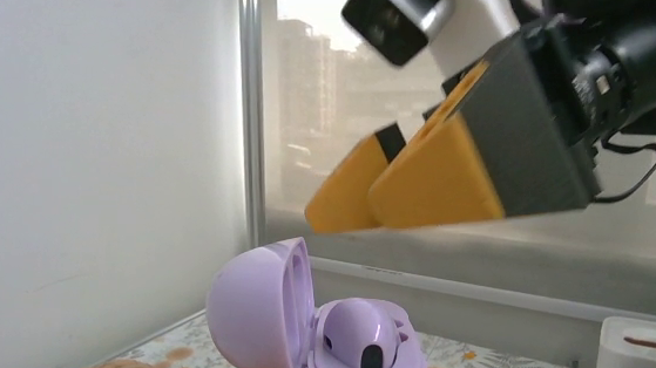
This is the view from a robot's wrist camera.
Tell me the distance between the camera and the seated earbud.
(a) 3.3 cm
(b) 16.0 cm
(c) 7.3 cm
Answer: c
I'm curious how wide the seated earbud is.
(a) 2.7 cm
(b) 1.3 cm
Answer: b
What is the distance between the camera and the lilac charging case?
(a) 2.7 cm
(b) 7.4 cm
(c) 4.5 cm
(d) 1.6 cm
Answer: b
